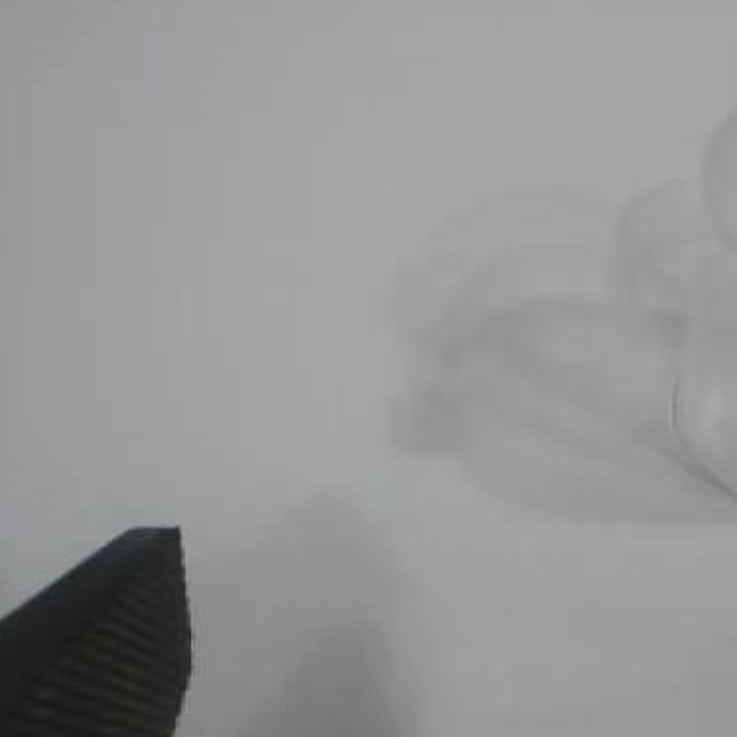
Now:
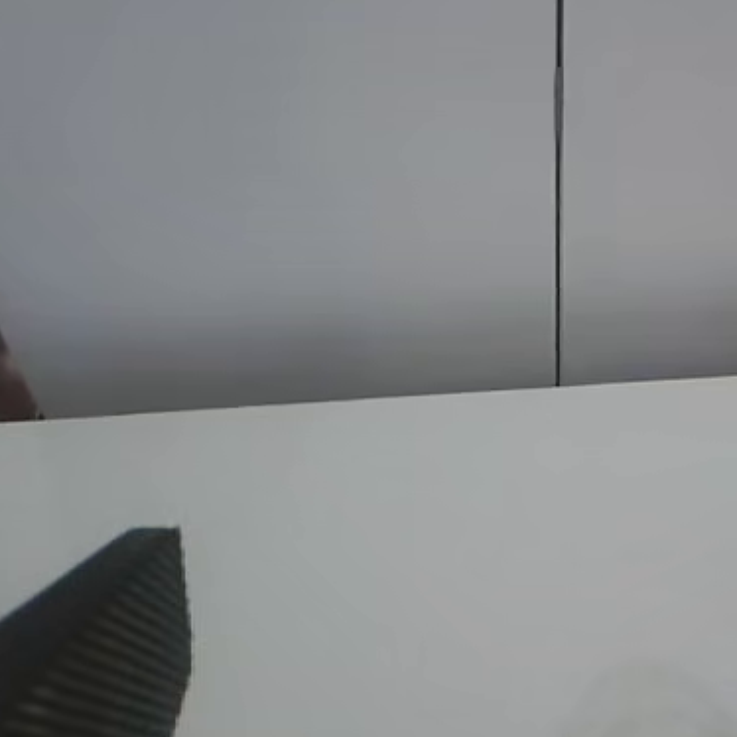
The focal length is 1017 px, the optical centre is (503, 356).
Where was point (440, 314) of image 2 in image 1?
out of view
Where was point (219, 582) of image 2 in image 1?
out of view
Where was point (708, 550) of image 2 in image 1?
[705, 41]
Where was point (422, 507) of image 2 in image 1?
[267, 3]
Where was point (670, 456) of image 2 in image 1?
out of view
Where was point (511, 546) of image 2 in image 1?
[399, 43]
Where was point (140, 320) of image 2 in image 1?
out of view
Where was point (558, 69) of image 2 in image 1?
out of view
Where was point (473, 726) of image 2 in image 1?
[317, 245]
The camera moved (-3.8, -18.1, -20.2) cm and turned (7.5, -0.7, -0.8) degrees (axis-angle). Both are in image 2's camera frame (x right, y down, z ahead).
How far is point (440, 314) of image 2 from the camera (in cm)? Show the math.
Same point in image 1: out of view, so can't triangulate
Estimated depth ≈ 71.9 cm
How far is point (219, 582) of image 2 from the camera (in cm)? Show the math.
Same point in image 1: out of view, so can't triangulate
Estimated depth ≈ 58.7 cm
